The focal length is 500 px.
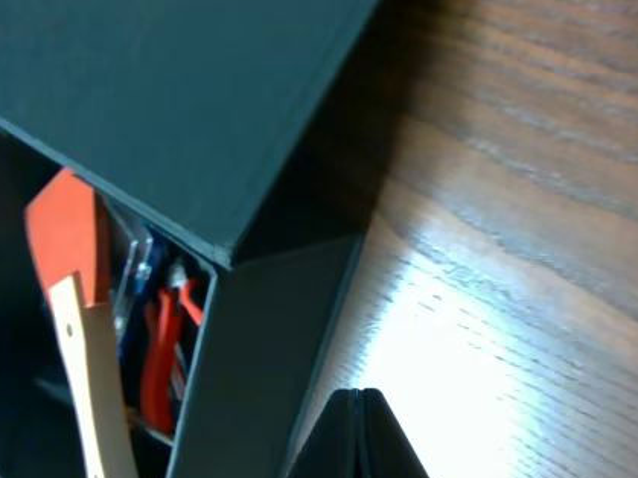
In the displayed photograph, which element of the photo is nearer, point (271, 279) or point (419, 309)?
point (271, 279)

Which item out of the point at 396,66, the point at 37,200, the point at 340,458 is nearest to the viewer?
the point at 340,458

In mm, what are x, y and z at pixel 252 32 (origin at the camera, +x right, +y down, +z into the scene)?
(-21, -65, 158)

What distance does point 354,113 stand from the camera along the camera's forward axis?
0.667 feet

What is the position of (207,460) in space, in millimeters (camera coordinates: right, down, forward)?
(-42, 84, 188)

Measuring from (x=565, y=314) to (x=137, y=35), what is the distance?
179mm

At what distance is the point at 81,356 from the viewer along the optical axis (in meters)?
0.243

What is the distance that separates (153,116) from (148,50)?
1.05 inches

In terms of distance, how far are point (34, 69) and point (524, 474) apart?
0.806 feet

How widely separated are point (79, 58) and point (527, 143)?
165 mm

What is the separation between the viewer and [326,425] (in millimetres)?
76

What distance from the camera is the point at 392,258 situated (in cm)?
20.3

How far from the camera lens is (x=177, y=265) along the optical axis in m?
0.262

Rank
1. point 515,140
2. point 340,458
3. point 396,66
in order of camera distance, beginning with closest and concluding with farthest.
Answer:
point 340,458 → point 515,140 → point 396,66

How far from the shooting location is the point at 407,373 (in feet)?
0.680

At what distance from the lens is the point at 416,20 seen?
183 mm

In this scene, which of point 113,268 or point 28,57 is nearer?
point 28,57

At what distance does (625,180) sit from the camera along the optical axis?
0.151m

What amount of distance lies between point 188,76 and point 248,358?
3.88 inches

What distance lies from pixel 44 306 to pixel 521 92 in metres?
0.319

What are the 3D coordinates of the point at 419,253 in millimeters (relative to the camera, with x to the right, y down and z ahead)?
(41, 6, 196)

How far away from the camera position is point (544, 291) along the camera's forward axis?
0.170 m
